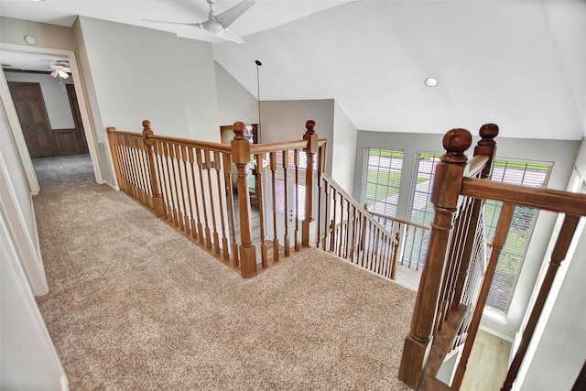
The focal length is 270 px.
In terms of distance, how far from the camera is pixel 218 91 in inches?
268

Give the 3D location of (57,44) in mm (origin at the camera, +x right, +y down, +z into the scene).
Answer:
(-3242, -2077, 3725)

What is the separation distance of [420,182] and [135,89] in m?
5.82

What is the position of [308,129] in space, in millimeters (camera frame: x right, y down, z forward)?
(121, -528, 2168)

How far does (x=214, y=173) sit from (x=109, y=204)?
6.02 ft

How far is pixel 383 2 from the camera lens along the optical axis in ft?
11.2

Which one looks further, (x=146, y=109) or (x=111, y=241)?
(x=146, y=109)

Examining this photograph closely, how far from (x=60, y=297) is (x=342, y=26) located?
447 centimetres

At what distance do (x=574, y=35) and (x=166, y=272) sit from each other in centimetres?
421

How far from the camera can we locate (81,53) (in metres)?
3.70

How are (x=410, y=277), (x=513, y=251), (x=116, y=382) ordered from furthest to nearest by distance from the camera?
1. (x=410, y=277)
2. (x=513, y=251)
3. (x=116, y=382)

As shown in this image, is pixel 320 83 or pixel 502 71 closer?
pixel 502 71

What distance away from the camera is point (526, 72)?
11.6 ft

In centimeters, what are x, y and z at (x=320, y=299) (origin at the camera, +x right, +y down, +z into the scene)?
(17, 65, 169)

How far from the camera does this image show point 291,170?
6.96 meters

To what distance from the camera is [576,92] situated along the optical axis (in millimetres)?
3381

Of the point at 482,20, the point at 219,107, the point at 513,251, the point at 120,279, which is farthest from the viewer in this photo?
the point at 219,107

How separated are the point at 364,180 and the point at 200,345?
6275mm

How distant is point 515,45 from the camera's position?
326 cm

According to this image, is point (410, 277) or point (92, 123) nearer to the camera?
point (92, 123)

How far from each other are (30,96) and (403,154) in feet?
30.7

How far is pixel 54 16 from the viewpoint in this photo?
11.1 ft

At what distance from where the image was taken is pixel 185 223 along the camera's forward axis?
255cm
